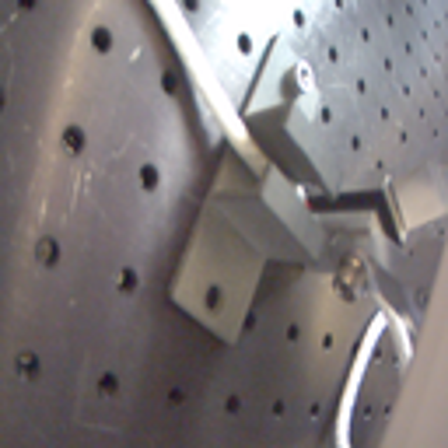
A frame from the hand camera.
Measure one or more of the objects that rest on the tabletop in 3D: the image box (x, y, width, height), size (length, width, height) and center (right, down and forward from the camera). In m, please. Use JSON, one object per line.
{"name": "gray metal bracket", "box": [172, 150, 154, 193], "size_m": [0.041, 0.030, 0.028], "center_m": [0.008, 0.007, 0.115]}

